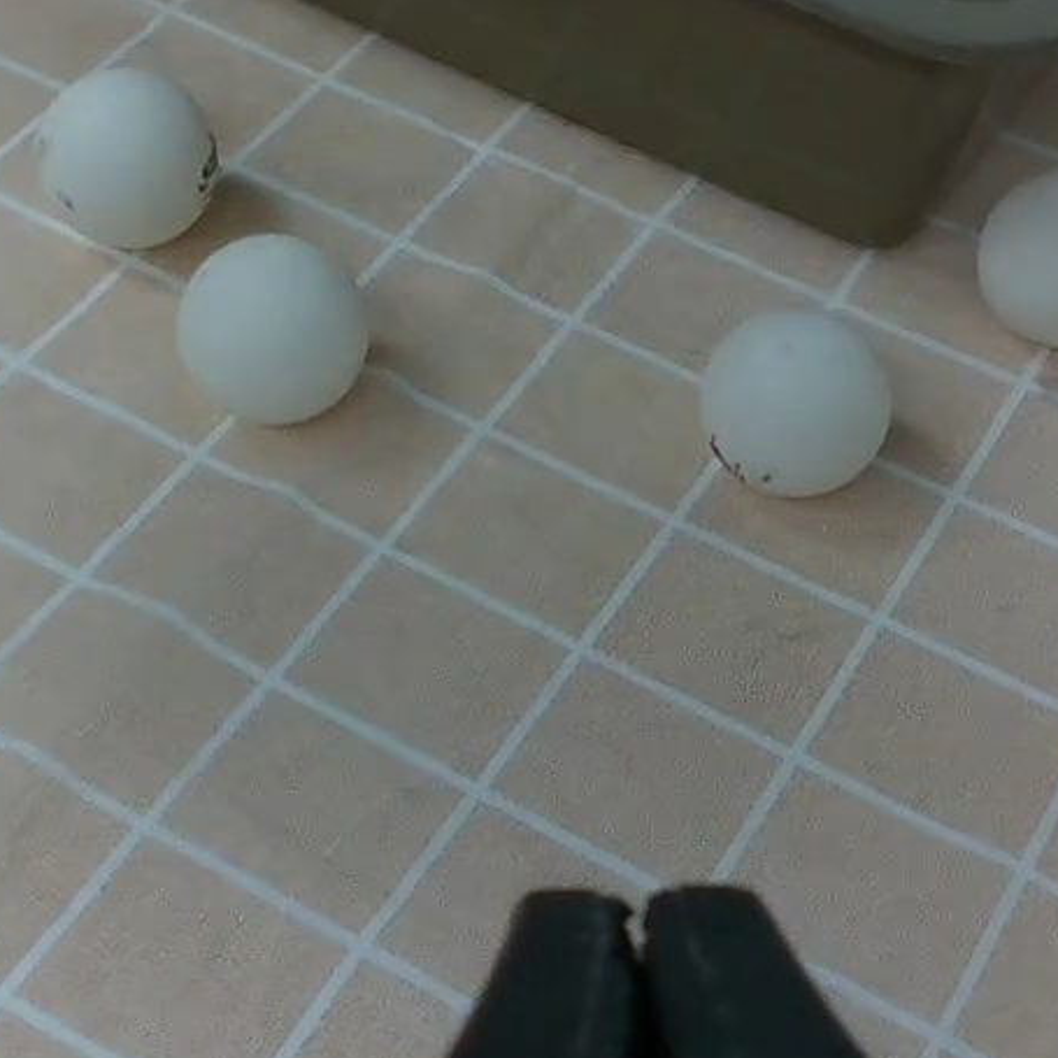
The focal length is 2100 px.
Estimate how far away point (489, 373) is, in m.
0.47
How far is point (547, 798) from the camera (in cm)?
39.8
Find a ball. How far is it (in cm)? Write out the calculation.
Location: (798, 405)
Edge pixels: (701, 403), (891, 403)
Size in pixels = 891 - 701 = 190 px
Actual size: about 3.9 cm
Depth = focal length * actual size / size in pixels = 2100 * 3.9 / 190 = 43.1 cm
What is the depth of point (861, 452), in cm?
43.3
